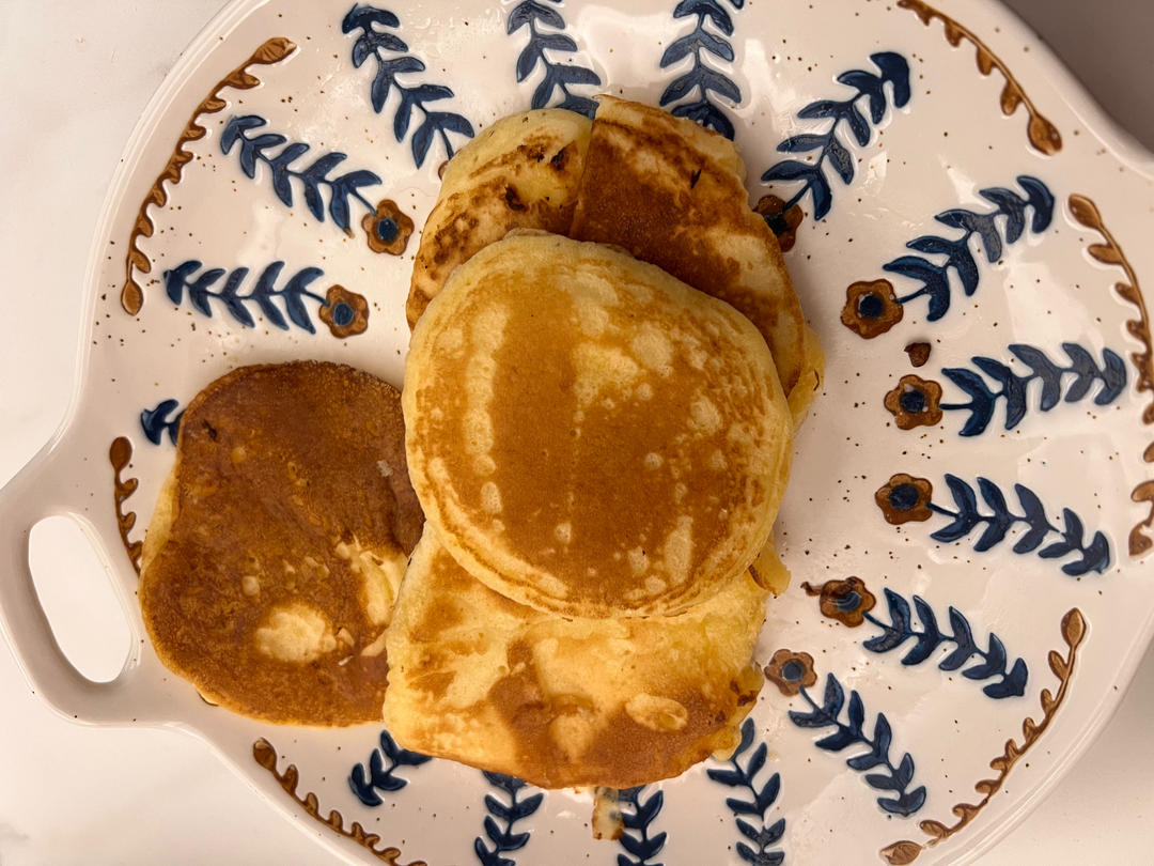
1. Would you mind estimating how wide the stack of pancake at (592, 448) is (inches)?
3.9 inches
2. Would you mind estimating how wide the round pancake at (592, 431) is (inches)?
4.0 inches
3. Longest visible extent of the stack of pancake at (592, 448) (inches)?
6.9 inches
